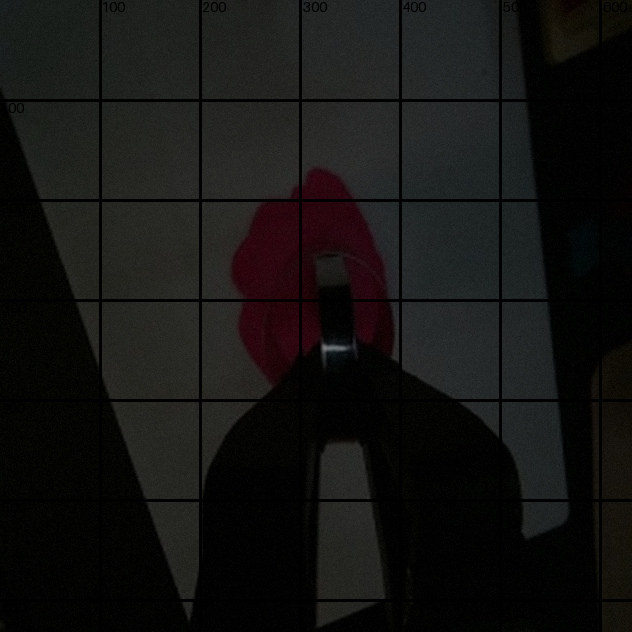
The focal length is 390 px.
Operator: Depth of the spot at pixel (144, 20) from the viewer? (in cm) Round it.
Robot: ~19 cm
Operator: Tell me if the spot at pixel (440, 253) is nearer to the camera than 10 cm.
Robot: No
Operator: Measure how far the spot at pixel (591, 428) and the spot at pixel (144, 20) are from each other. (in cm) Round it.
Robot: ~32 cm
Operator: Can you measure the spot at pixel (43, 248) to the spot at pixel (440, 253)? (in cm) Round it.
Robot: ~22 cm
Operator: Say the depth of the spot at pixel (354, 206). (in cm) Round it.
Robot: ~22 cm
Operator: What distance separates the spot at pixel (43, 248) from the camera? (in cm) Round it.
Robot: ~20 cm
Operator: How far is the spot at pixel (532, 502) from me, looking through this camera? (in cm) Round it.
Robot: ~27 cm
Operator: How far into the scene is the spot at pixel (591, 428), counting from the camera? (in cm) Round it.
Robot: ~26 cm
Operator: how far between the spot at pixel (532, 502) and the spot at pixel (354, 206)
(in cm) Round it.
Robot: ~20 cm
